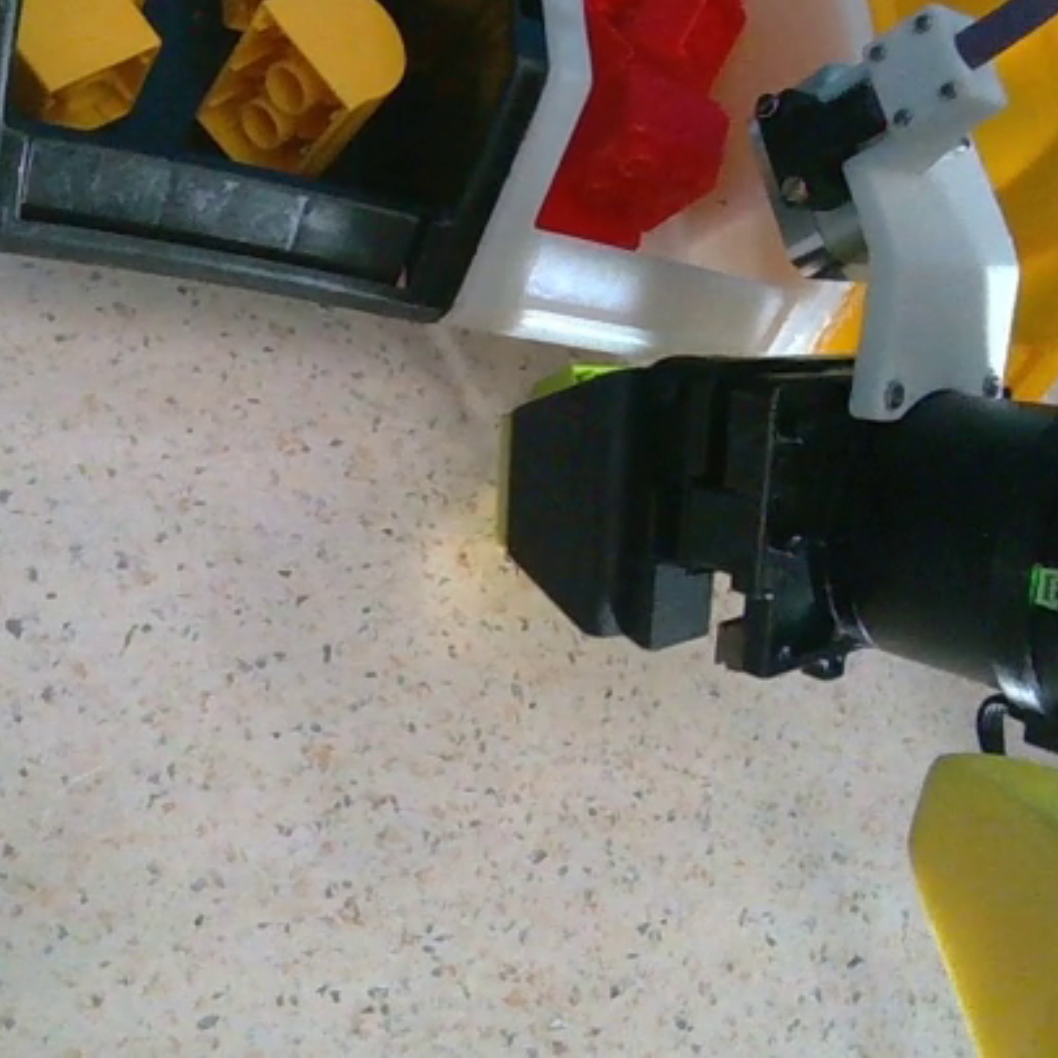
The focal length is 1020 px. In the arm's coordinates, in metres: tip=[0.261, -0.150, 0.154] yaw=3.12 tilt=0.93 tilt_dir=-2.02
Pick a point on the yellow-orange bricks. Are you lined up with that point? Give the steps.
Yellow-orange bricks: pixel (303, 69)
Going straight down, the gripper lands at: (74, 796)
Error right in the image ≈ 0.025 m
Error up in the image ≈ 0.162 m
Image right, in the arm's axes = (cos(yaw), sin(yaw)) = (cos(3.12), sin(3.12)) = (-1.000, 0.022)
Image up, in the arm's axes = (-sin(yaw), cos(yaw)) = (-0.022, -1.000)
Move = error right * image right + error up * image up = 0.025 * (-1.000, 0.022) + 0.162 * (-0.022, -1.000) = (-0.029, -0.161) m
Target = tip + move = (0.261, -0.150) + (-0.029, -0.161) = (0.232, -0.311) m
Distance to move = sqrt((-0.029)^2 + (-0.161)^2) = 0.164 m
Lined up (within 0.02 m)? 0.164 >= 0.02, so no
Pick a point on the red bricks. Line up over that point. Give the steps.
Red bricks: pixel (655, 95)
Going straight down, the gripper lands at: (74, 796)
Error right in the image ≈ 0.112 m
Error up in the image ≈ 0.172 m
Image right, in the arm's axes = (cos(yaw), sin(yaw)) = (cos(3.12), sin(3.12)) = (-1.000, 0.022)
Image up, in the arm's axes = (-sin(yaw), cos(yaw)) = (-0.022, -1.000)
Move = error right * image right + error up * image up = 0.112 * (-1.000, 0.022) + 0.172 * (-0.022, -1.000) = (-0.116, -0.170) m
Target = tip + move = (0.261, -0.150) + (-0.116, -0.170) = (0.145, -0.320) m
Distance to move = sqrt((-0.116)^2 + (-0.170)^2) = 0.206 m
Lined up already (within 0.02 m)? 0.206 >= 0.02, so no
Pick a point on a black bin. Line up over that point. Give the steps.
Black bin: pixel (186, 243)
Going straight down, the gripper lands at: (74, 796)
Error right in the image ≈ 0.003 m
Error up in the image ≈ 0.116 m
Image right, in the arm's axes = (cos(yaw), sin(yaw)) = (cos(3.12), sin(3.12)) = (-1.000, 0.022)
Image up, in the arm's axes = (-sin(yaw), cos(yaw)) = (-0.022, -1.000)
Move = error right * image right + error up * image up = 0.003 * (-1.000, 0.022) + 0.116 * (-0.022, -1.000) = (-0.006, -0.116) m
Target = tip + move = (0.261, -0.150) + (-0.006, -0.116) = (0.255, -0.266) m
Distance to move = sqrt((-0.006)^2 + (-0.116)^2) = 0.116 m
Lined up already (within 0.02 m)? 0.116 >= 0.02, so no
